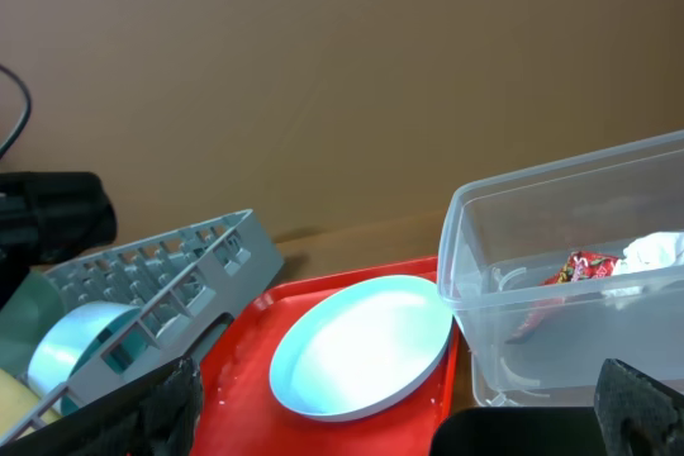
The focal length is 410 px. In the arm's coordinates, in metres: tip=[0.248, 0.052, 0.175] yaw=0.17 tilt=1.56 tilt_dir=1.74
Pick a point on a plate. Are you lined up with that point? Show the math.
Plate: pixel (361, 348)
Going straight down, the gripper lands: below the image
Offset right in the image ~ -0.103 m
Offset up in the image ~ 0.240 m
Image right, in the arm's axes = (cos(yaw), sin(yaw)) = (cos(0.17), sin(0.17)) = (0.986, 0.169)
Image up, in the arm's axes = (-sin(yaw), cos(yaw)) = (-0.169, 0.986)
Move = offset right * image right + offset up * image up = -0.103 * (0.986, 0.169) + 0.240 * (-0.169, 0.986) = (-0.142, 0.219) m
New position = tip + move = (0.248, 0.052) + (-0.142, 0.219) = (0.106, 0.271) m
Length of the move = sqrt((-0.142)**2 + 0.219**2) = 0.261 m
Lined up (within 0.02 m)? 0.261 >= 0.02, so no
